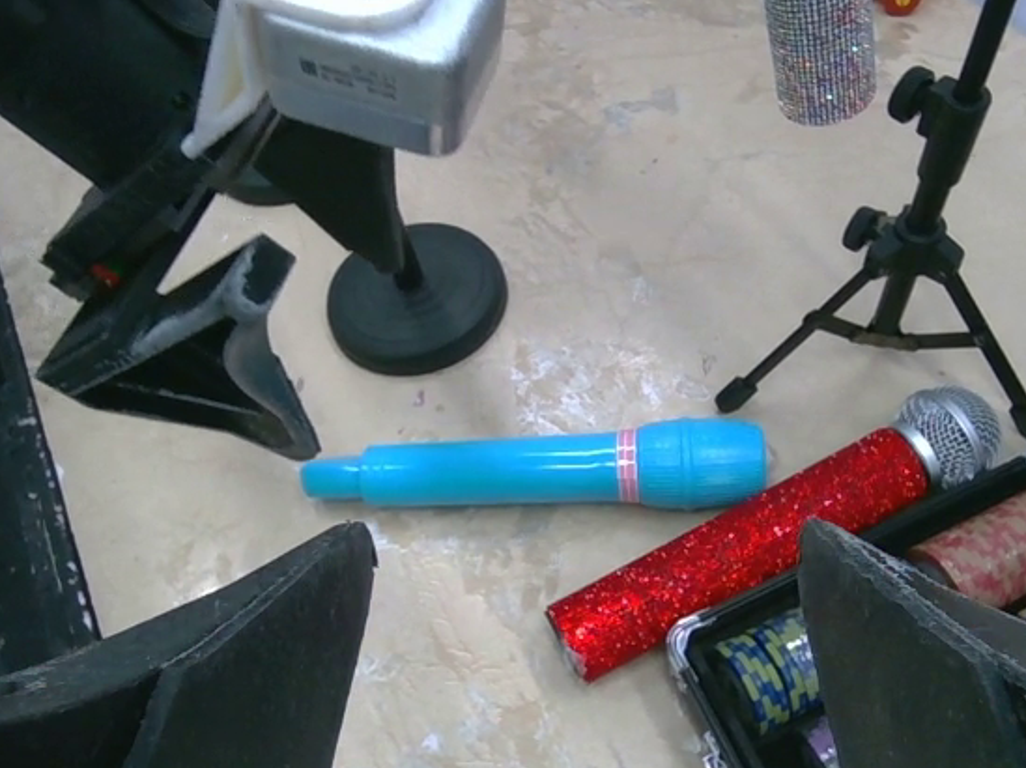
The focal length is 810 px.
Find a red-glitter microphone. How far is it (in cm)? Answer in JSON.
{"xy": [613, 621], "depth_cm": 35.0}
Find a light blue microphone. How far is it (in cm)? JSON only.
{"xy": [679, 466], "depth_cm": 38.1}
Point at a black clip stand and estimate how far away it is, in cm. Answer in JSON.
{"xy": [916, 251], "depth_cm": 36.9}
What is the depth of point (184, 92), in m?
0.199
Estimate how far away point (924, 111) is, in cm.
32.5
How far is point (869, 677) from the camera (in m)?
0.109
